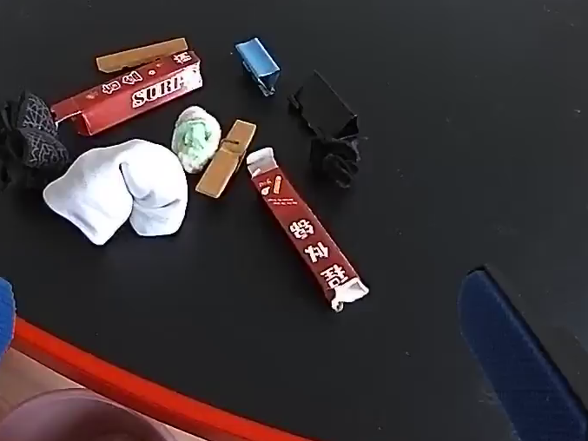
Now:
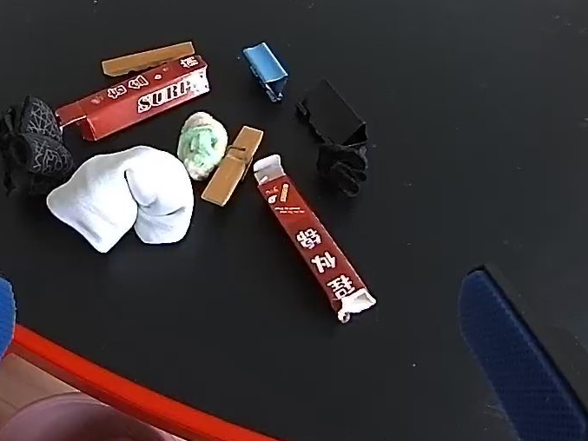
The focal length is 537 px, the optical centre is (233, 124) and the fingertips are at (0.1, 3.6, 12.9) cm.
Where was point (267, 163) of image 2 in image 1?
[260, 156]
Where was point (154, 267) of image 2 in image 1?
[149, 259]
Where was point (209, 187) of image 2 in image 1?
[203, 180]
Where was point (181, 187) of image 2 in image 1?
[175, 179]
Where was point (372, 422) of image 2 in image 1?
[367, 409]
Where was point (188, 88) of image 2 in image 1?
[182, 83]
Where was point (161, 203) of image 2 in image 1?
[157, 196]
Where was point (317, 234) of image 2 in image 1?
[310, 225]
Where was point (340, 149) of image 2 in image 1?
[332, 142]
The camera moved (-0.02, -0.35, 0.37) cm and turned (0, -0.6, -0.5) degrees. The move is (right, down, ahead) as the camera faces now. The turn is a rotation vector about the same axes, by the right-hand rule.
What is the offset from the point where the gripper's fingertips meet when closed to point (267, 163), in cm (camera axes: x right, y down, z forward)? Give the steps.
In image 1: (260, 156)
Lens distortion: small
Corrected for the turn = (260, 156) rotated by (0, 0.6, 0.5) degrees = (265, 156)
Parallax in y = 156 - 163 = -7 px, too small to triangulate
Depth: about 27.4 cm
Right of the camera = (x - centre x) * depth / focal length = (267 - 233) * 27.4 / 537 = 1.7 cm
Down from the camera = (y - centre y) * depth / focal length = (163 - 124) * 27.4 / 537 = 2.0 cm
From the fingertips = (right, down, depth) - fingertips = (1.7, 2.0, 27.4) - (0.1, 3.6, 12.9) = (1.6, -1.6, 14.5) cm
Between the fingers? no
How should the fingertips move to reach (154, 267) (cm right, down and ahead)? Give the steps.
In image 1: (149, 259)
Lens distortion: small
Corrected for the turn = (149, 259) rotated by (0, 0.6, 0.5) degrees = (154, 258)
Parallax in y = 258 - 267 = -9 px, too small to triangulate
Depth: about 24.9 cm
Right of the camera: about -3.8 cm
Down from the camera: about 6.9 cm
From the fingertips = (right, down, depth) - fingertips = (-3.8, 6.9, 24.9) - (0.1, 3.6, 12.9) = (-3.9, 3.3, 12.0) cm
Between the fingers? no
